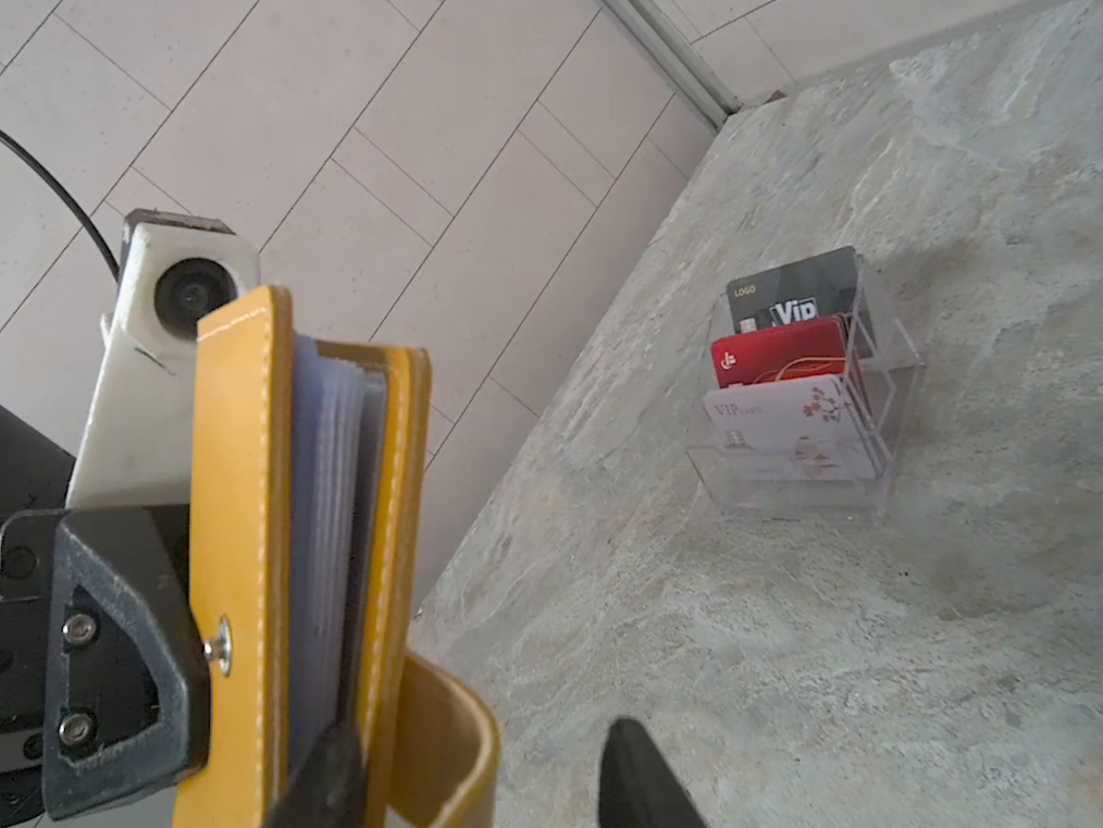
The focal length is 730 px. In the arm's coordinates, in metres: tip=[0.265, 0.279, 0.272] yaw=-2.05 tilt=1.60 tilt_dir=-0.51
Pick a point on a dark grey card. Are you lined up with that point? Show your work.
Dark grey card: at (800, 297)
Going straight down, the gripper lands at: (466, 769)
Error right in the image ≈ 0.084 m
Error up in the image ≈ 0.328 m
Image right, in the arm's axes = (cos(yaw), sin(yaw)) = (cos(-2.05), sin(-2.05)) = (-0.461, -0.887)
Image up, in the arm's axes = (-sin(yaw), cos(yaw)) = (0.887, -0.461)
Move = error right × image right + error up × image up = 0.084 × (-0.461, -0.887) + 0.328 × (0.887, -0.461) = (0.252, -0.226) m
Goal = tip + move = (0.265, 0.279) + (0.252, -0.226) = (0.517, 0.053) m
Length of the move = √(0.252² + (-0.226)²) = 0.338 m
Lined up (within 0.02 m)? 0.338 ≥ 0.02, so no
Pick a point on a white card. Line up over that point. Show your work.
White card: at (794, 433)
Going straight down, the gripper lands at: (466, 769)
Error right in the image ≈ 0.034 m
Error up in the image ≈ 0.282 m
Image right, in the arm's axes = (cos(yaw), sin(yaw)) = (cos(-2.05), sin(-2.05)) = (-0.461, -0.887)
Image up, in the arm's axes = (-sin(yaw), cos(yaw)) = (0.887, -0.461)
Move = error right × image right + error up × image up = 0.034 × (-0.461, -0.887) + 0.282 × (0.887, -0.461) = (0.234, -0.160) m
Goal = tip + move = (0.265, 0.279) + (0.234, -0.160) = (0.499, 0.119) m
Length of the move = √(0.234² + (-0.160)²) = 0.283 m
Lined up before the move (within 0.02 m)? 0.283 ≥ 0.02, so no
